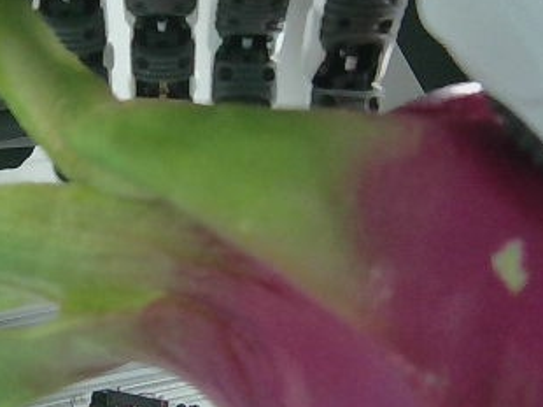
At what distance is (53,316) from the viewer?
119 mm

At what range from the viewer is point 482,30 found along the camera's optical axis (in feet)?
0.28

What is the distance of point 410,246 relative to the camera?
0.10 metres

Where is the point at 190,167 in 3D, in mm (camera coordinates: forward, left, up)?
(105, 11, 5)

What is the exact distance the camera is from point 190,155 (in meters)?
0.10

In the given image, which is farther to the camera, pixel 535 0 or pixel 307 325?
pixel 307 325

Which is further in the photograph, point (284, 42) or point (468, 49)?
point (284, 42)

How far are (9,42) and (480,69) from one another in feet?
0.20

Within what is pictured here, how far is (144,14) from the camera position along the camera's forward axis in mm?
154

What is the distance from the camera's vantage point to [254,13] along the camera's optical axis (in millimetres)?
160

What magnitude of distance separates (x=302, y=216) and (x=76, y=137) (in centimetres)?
3.3

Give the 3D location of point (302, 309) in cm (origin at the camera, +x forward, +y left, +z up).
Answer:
(10.6, -0.4, -1.4)

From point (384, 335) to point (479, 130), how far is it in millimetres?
28

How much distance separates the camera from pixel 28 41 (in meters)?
0.11

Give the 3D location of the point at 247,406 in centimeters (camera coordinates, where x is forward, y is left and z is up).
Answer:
(11.0, 0.3, -2.7)

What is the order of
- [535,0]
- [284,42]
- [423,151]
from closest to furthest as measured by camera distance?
[535,0] → [423,151] → [284,42]

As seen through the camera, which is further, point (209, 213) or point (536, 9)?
point (209, 213)

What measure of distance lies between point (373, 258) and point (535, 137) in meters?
0.02

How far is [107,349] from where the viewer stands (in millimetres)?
115

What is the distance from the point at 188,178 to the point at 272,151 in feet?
0.04

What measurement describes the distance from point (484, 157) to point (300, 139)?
0.02m

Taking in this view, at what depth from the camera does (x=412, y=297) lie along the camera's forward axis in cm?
9.8

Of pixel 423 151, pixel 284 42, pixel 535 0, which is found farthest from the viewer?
pixel 284 42
